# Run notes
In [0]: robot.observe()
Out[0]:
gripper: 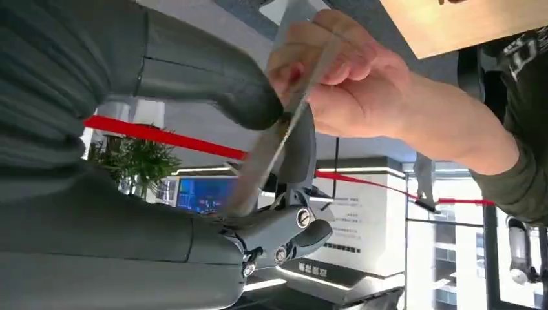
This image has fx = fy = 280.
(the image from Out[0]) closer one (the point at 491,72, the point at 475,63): the point at 475,63
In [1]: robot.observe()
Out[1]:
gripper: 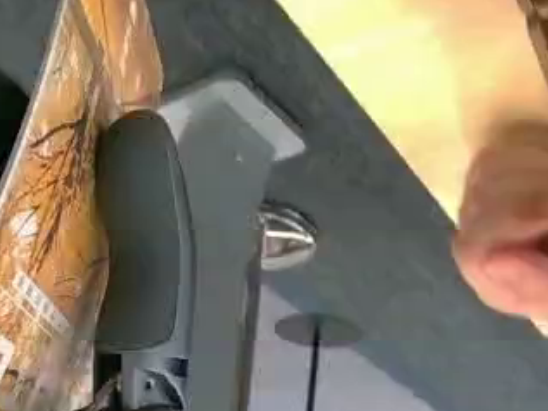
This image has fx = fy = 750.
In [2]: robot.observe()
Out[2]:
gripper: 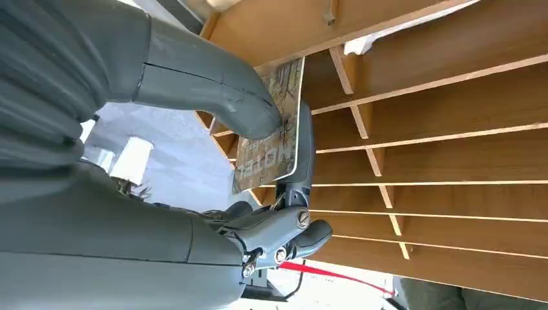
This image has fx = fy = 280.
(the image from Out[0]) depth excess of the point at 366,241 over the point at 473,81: 157 inches
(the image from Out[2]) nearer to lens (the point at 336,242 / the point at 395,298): the point at 336,242
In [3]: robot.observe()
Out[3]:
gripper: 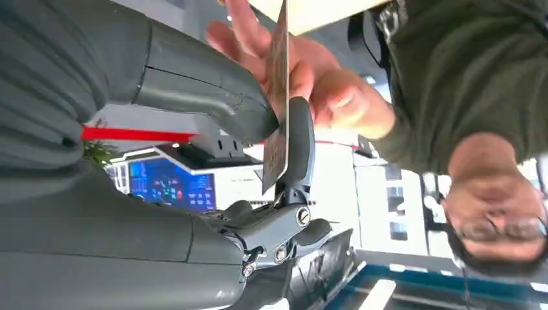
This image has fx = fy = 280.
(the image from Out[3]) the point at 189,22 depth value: 52 inches
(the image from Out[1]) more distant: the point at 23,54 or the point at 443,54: the point at 23,54
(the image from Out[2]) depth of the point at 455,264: 8 inches
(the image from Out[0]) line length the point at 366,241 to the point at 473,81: 174 inches
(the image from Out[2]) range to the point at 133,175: 104 inches
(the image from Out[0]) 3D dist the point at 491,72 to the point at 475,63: 11 inches
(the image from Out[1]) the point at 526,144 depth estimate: 16 inches
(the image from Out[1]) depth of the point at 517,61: 15 inches
